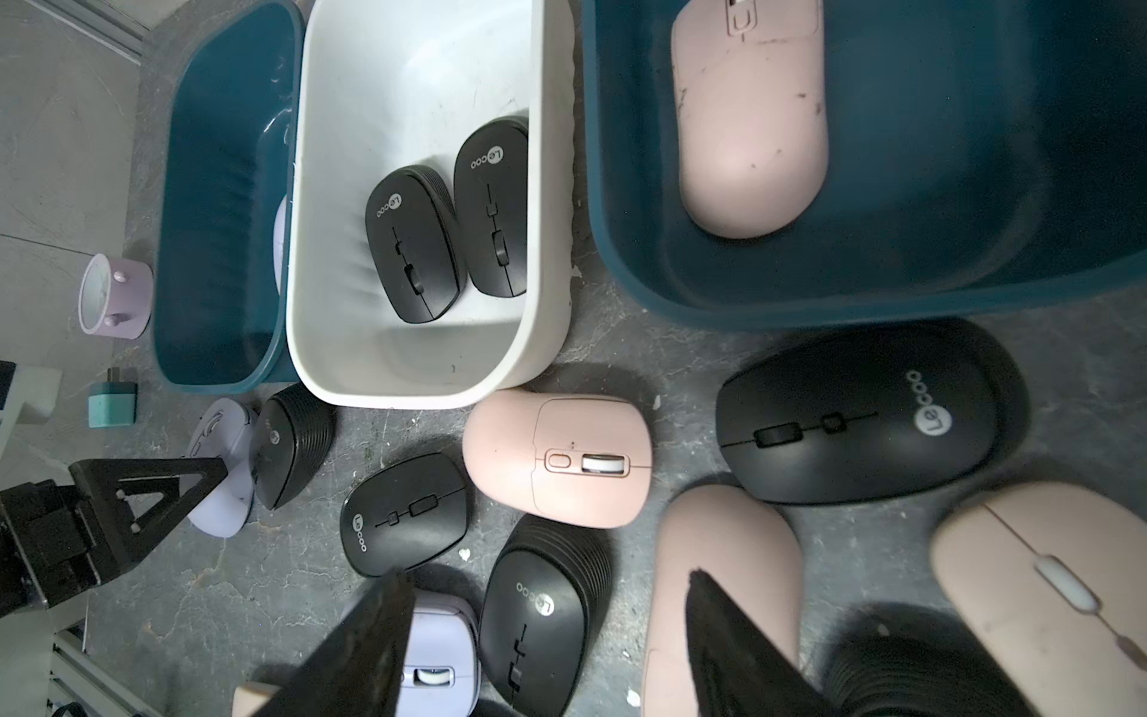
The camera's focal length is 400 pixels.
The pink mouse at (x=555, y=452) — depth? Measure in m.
0.186 m, roughly.
